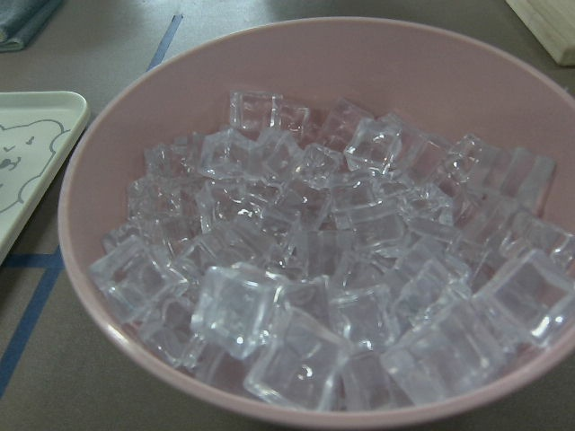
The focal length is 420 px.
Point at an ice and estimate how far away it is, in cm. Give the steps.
Pixel: (296, 368)
Endpoints: (265, 346), (335, 382)
Size in pixels = sqrt((335 - 265)**2 + (382 - 346)**2) = 79 px
Real size ~ 2.4 cm
Depth = focal length * real size / size in pixels = 420 * 2.4 / 79 = 12.8 cm
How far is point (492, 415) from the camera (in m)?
0.184
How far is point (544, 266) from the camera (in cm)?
14.0
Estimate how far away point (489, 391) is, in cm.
10.5
